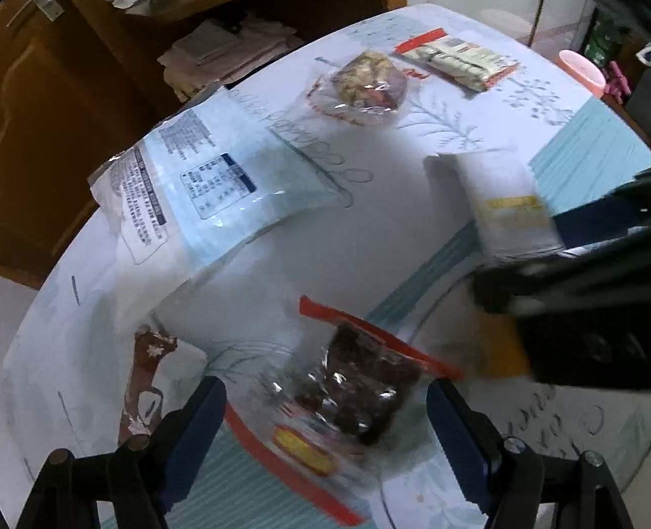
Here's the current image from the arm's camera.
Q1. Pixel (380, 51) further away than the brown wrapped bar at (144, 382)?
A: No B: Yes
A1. B: Yes

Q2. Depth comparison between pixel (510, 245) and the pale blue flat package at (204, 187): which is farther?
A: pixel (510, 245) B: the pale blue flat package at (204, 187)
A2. B: the pale blue flat package at (204, 187)

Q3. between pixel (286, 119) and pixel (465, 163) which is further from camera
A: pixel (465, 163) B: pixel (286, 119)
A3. B: pixel (286, 119)

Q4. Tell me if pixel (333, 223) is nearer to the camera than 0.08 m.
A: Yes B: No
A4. B: No

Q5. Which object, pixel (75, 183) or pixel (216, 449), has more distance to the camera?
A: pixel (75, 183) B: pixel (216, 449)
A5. A: pixel (75, 183)

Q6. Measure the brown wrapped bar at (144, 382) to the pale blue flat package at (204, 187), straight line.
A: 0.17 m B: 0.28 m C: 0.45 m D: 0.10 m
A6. D: 0.10 m

